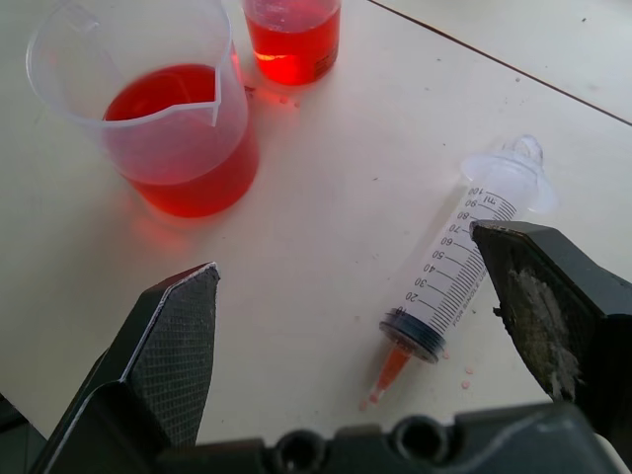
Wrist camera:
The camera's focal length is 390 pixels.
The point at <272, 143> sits 26.6 cm from the camera.
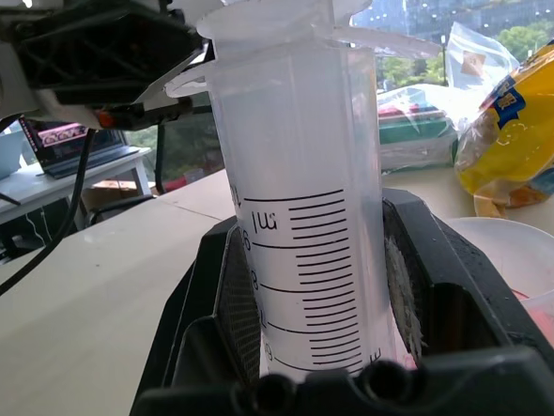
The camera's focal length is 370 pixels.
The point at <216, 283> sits 7.0 cm from the camera.
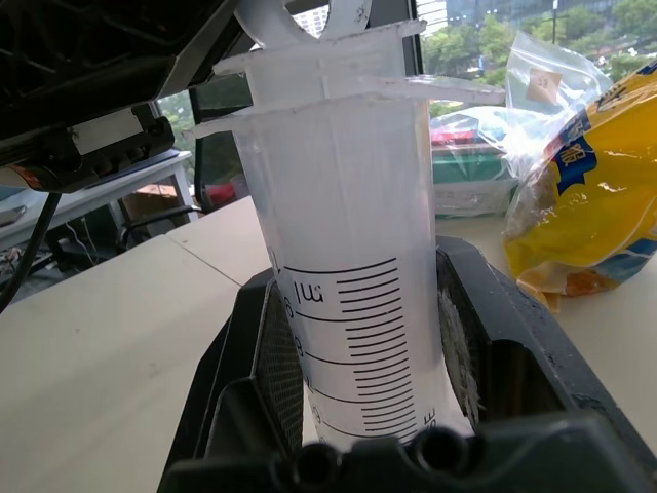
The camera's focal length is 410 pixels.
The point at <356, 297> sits 7.7 cm from the camera.
